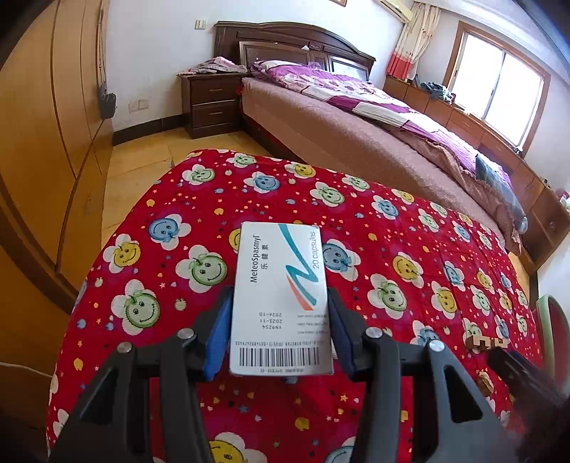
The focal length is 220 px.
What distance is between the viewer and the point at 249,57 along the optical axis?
53.68 inches

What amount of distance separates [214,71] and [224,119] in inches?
16.32

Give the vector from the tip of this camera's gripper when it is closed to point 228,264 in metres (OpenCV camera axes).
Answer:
(-0.040, -0.013, 0.030)

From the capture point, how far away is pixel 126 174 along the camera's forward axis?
43.20 inches

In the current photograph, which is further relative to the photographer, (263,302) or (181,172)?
(181,172)

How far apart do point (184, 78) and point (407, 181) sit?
1607mm

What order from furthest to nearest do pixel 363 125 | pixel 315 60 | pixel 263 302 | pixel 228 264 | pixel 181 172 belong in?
pixel 315 60 → pixel 363 125 → pixel 181 172 → pixel 228 264 → pixel 263 302

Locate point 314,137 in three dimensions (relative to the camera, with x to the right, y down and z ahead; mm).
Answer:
(153, -482, 994)

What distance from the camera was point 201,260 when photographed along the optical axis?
0.157 metres

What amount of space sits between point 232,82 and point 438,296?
1736 millimetres

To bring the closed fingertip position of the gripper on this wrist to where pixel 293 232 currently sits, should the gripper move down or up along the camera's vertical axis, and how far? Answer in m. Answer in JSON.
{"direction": "up", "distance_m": 0.036}

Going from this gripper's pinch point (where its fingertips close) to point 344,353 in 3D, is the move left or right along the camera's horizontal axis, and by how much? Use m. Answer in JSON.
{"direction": "right", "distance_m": 0.024}

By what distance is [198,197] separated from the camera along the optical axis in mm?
205

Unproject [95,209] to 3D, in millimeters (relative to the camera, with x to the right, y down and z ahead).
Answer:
(-857, -119, 722)

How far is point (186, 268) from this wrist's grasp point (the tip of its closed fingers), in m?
0.075

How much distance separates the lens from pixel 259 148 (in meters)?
1.462

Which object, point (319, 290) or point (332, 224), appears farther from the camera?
point (332, 224)

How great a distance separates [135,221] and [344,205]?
0.697 ft

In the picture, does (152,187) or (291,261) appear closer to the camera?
(291,261)

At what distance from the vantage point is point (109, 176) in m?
1.067

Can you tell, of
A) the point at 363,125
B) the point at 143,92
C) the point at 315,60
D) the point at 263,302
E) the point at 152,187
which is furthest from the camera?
the point at 315,60

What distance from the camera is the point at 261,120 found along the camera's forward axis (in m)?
1.314

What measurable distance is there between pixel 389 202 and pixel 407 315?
5.92 inches

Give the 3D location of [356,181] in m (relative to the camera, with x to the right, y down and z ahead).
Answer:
(0.096, -0.071, 0.269)

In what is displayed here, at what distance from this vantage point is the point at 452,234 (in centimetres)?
23.8

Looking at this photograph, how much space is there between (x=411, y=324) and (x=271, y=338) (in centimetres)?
12.2

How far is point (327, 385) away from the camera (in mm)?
109
